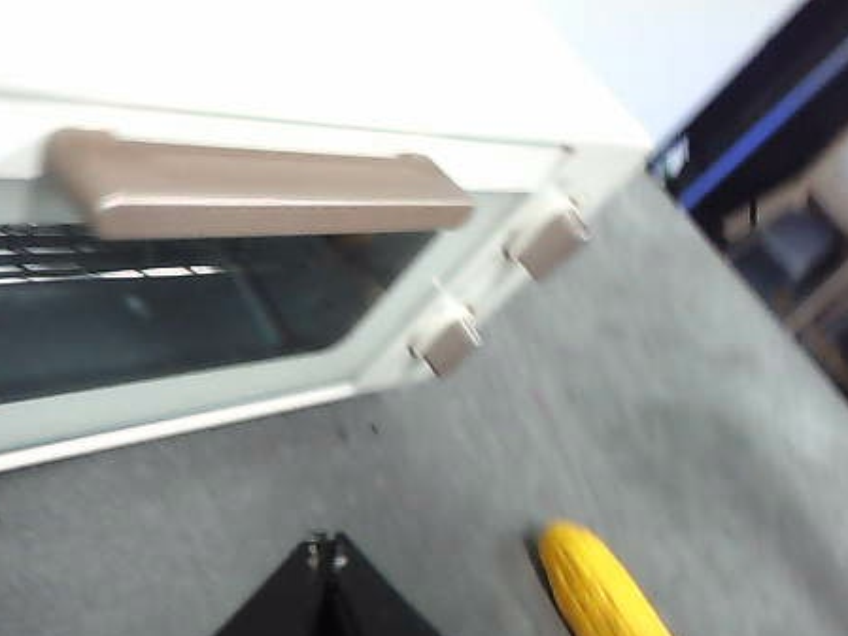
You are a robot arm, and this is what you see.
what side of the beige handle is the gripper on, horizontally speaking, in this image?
Right.
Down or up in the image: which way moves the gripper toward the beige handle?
Up.
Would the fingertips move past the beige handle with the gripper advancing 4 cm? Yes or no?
No.
